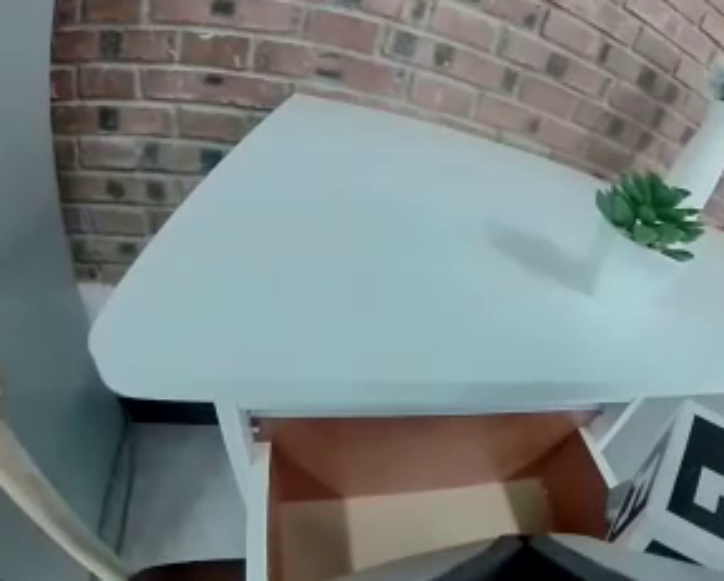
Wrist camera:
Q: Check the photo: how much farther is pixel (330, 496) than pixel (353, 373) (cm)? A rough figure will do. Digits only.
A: 20
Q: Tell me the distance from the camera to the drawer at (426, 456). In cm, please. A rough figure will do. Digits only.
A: 31
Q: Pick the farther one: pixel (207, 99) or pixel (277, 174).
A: pixel (207, 99)
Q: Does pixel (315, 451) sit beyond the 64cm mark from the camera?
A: No.
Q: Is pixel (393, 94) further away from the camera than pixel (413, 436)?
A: Yes.
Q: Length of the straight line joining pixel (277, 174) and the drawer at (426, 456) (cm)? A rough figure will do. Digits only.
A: 25
